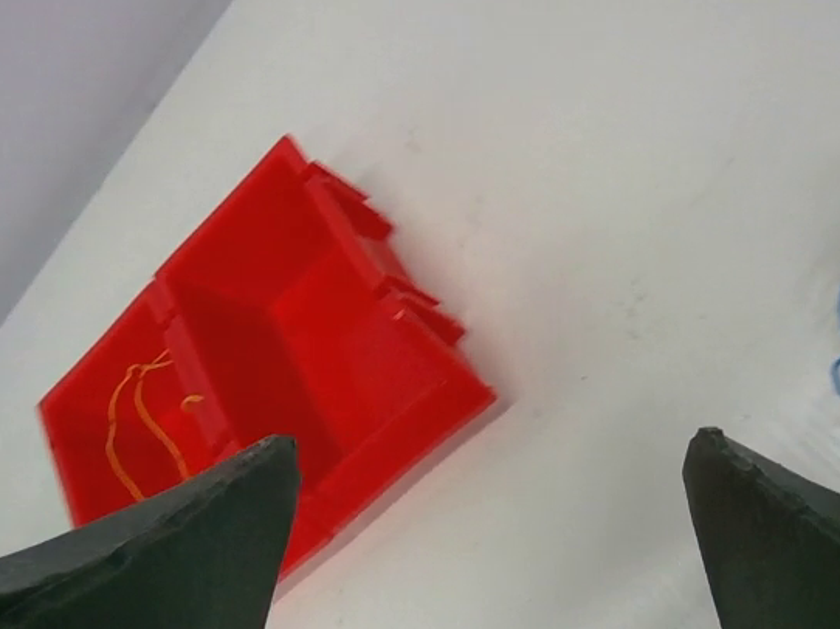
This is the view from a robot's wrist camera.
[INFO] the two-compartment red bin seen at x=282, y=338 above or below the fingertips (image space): above
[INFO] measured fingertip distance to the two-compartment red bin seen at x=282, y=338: 12.7 inches
